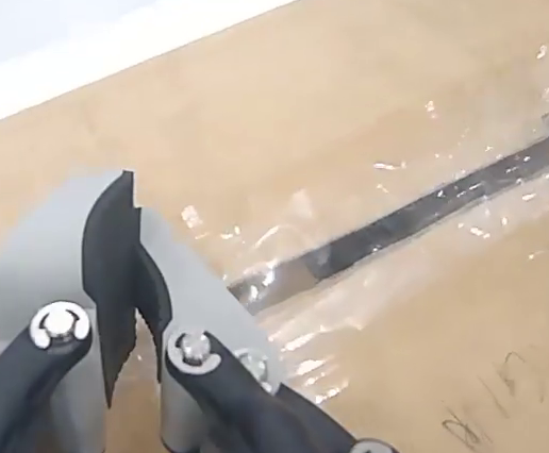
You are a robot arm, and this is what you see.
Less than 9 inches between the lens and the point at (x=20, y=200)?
yes

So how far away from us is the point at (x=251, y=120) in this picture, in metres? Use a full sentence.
The depth of the point at (x=251, y=120) is 0.212 metres.

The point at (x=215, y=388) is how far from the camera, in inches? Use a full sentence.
The point at (x=215, y=388) appears at a camera distance of 3.4 inches.

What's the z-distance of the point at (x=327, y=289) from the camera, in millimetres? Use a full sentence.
Seen from the camera, the point at (x=327, y=289) lies at a depth of 185 millimetres.

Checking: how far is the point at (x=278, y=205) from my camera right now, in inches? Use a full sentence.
Looking through the camera, the point at (x=278, y=205) is about 7.6 inches away.

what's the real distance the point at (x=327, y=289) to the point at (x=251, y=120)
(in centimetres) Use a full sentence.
The distance of the point at (x=327, y=289) from the point at (x=251, y=120) is about 7.5 centimetres.

